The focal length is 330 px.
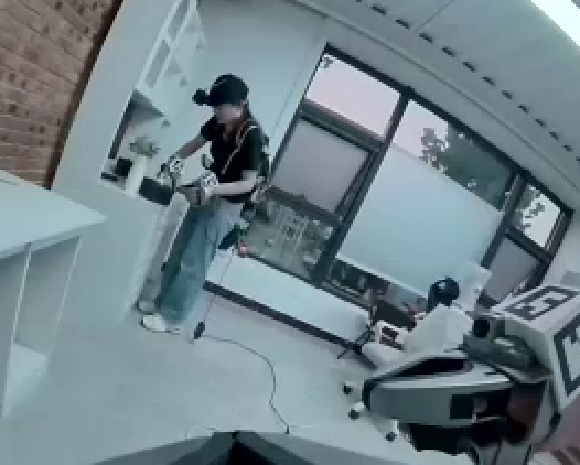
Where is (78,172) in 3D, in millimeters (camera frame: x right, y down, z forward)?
(-1077, -331, 1496)

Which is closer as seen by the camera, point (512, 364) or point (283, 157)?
point (512, 364)

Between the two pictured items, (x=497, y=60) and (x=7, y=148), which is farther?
(x=497, y=60)

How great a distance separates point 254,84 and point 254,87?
0.066 ft

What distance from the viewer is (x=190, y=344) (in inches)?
77.91

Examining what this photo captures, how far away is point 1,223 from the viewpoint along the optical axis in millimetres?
610

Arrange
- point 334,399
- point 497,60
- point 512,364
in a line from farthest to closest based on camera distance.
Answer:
point 497,60
point 334,399
point 512,364

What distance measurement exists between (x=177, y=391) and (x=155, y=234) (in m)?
0.88

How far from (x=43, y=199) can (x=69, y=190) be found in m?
0.69

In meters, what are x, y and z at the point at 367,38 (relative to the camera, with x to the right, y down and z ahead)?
(0.772, -1.836, 2.999)

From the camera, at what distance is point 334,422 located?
189.4cm

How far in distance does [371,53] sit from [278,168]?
146.9 cm

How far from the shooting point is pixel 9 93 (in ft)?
3.26

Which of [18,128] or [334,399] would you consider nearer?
[18,128]

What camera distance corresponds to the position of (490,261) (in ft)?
12.42

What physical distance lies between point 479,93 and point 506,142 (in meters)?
0.72

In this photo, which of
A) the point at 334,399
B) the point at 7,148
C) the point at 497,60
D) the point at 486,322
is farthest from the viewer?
the point at 497,60

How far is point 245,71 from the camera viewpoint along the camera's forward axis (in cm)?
281.7

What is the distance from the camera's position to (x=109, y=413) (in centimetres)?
110.5

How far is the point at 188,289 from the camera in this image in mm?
1995

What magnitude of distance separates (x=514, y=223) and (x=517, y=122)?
1.20m

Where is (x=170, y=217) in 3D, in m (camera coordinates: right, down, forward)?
(-0.809, -0.115, 2.180)

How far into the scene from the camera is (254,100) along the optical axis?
113.14 inches
